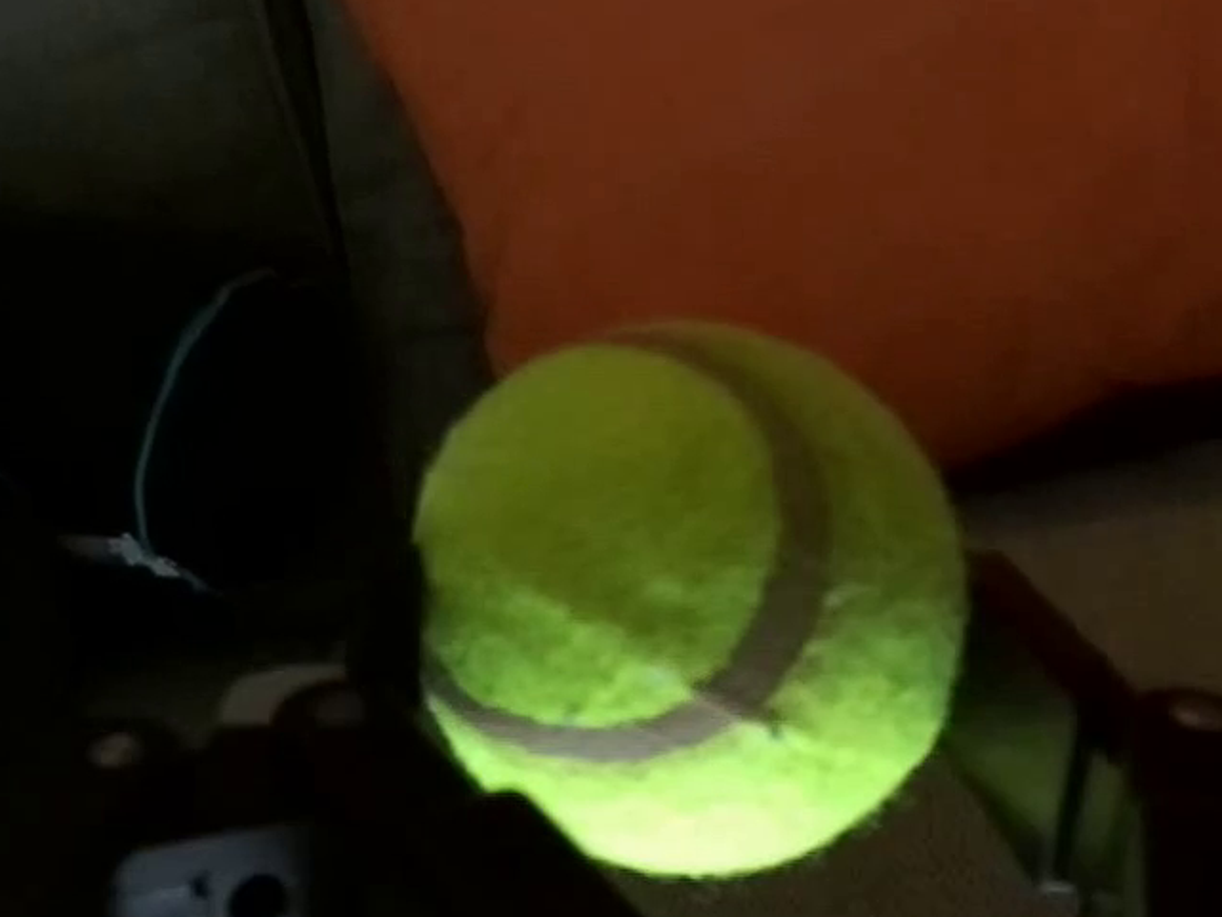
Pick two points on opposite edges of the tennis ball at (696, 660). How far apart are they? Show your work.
Physical size: about 6.1 cm
Edge pixels: (675, 324), (710, 875)
Size in pixels = sqrt((710 - 675)^2 + (875 - 324)^2) = 552 px
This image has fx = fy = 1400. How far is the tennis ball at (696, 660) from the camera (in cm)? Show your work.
Distance = focal length * physical size / size in pixels = 1400 * 6.1 / 552 = 15.5 cm
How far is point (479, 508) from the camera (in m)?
0.156
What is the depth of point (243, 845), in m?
0.114
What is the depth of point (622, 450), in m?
0.152
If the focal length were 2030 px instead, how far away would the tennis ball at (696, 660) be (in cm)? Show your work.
Distance = focal length * physical size / size in pixels = 2030 * 6.1 / 552 = 22.4 cm
